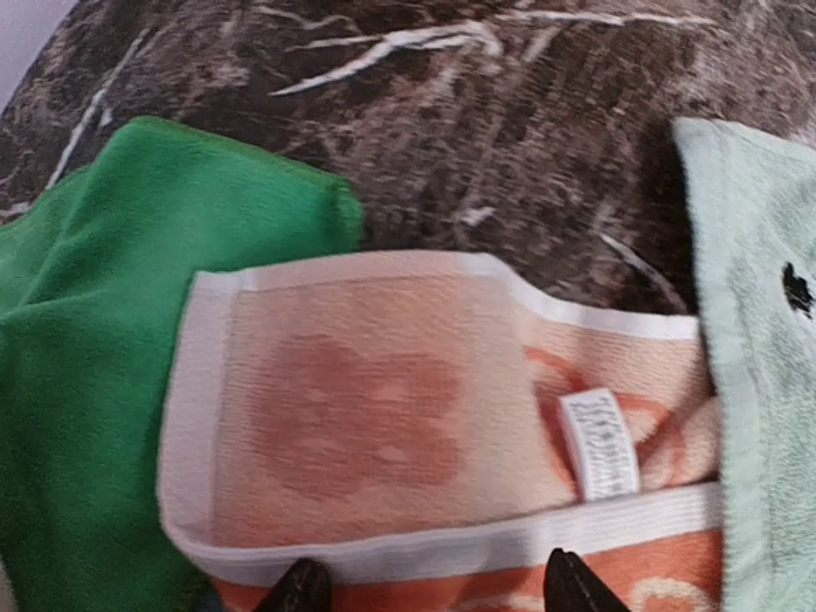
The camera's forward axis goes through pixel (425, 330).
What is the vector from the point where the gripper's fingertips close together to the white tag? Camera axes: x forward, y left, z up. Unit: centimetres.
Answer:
(1.7, -4.0, 2.8)
